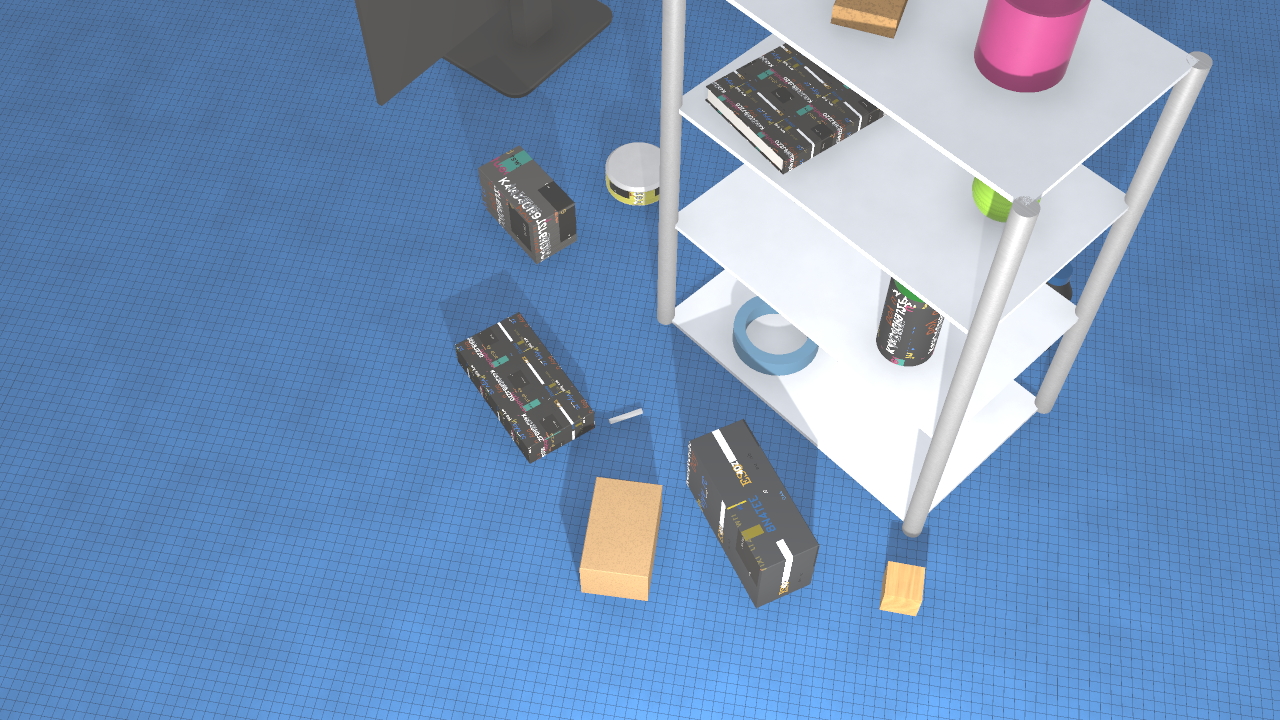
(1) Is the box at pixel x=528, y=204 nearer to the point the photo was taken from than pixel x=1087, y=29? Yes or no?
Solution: no
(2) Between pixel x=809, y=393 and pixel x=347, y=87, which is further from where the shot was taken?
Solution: pixel x=347, y=87
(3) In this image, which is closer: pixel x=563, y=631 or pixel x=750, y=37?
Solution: pixel x=563, y=631
